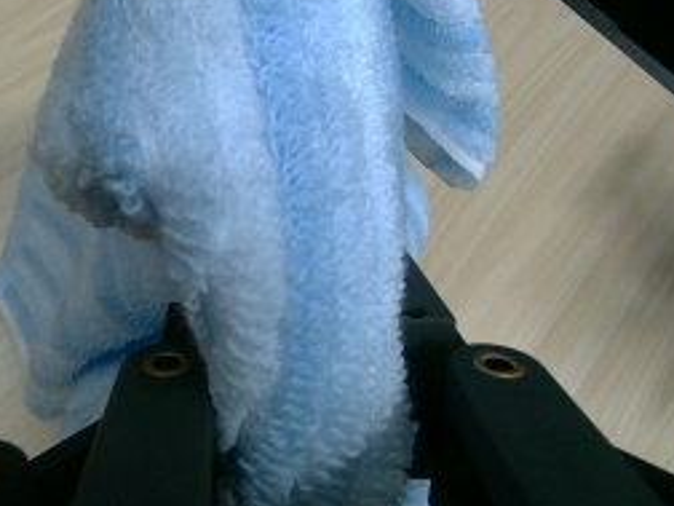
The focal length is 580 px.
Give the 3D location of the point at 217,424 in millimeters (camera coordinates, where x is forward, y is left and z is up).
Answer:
(72, 15, -21)

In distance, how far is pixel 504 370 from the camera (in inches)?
3.12

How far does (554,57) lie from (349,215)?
1.264 feet

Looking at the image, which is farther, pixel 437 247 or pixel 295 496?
pixel 437 247

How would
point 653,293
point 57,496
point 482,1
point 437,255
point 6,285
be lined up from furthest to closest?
point 482,1 > point 653,293 > point 437,255 > point 6,285 > point 57,496

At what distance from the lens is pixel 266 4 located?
0.064 meters

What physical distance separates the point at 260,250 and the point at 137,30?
29 millimetres

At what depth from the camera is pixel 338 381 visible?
7.2 cm

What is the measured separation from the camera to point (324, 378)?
0.235 feet

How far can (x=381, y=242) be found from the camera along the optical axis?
0.071 metres

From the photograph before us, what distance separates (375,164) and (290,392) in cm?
2.9

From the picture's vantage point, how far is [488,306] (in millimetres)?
309

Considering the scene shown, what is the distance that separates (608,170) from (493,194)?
0.088 m

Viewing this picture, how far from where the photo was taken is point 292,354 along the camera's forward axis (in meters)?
0.070

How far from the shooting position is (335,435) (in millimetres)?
74

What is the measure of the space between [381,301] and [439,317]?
0.021m

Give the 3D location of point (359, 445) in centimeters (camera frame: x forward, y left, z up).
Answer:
(7.5, -0.3, -2.4)

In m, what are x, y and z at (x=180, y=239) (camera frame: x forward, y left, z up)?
(0.066, 0.018, 0.002)

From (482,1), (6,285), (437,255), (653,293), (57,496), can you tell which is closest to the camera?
(57,496)

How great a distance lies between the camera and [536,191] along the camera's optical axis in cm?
35.3

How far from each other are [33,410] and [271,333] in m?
0.181

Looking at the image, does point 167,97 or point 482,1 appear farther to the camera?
point 482,1
